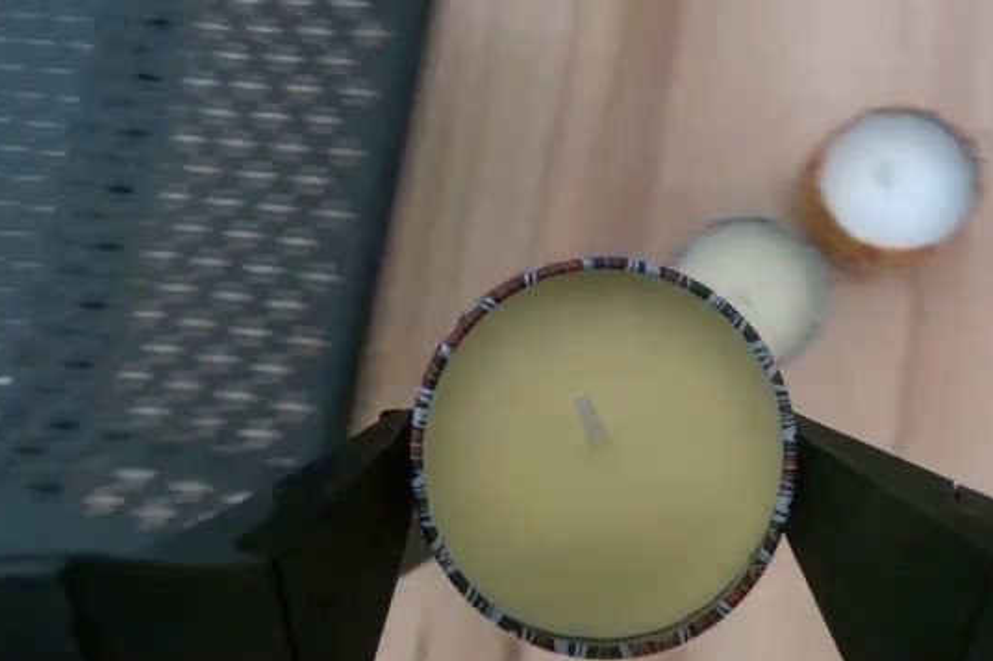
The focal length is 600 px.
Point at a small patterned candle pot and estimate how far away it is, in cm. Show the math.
Position in the image: (593, 454)
Opposite edges: (415, 453), (794, 470)
Size in the image = sqrt((794 - 415)^2 + (470 - 453)^2) = 379 px
Actual size ≈ 5.8 cm
Depth = focal length * actual size / size in the image = 600 * 5.8 / 379 = 9.2 cm
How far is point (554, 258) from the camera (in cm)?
27.8
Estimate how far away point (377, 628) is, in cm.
8.4
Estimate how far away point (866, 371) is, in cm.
25.0
